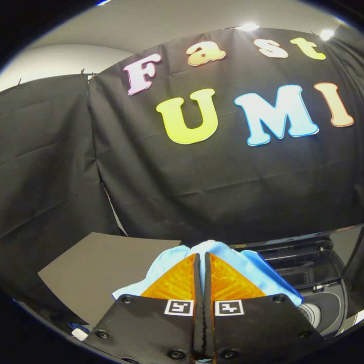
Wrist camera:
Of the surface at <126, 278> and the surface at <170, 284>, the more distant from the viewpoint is the surface at <126, 278>.
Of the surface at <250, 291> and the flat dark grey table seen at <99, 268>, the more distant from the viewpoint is the flat dark grey table seen at <99, 268>.
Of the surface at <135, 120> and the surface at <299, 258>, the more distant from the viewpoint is the surface at <135, 120>.
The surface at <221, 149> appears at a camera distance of 32 inches.
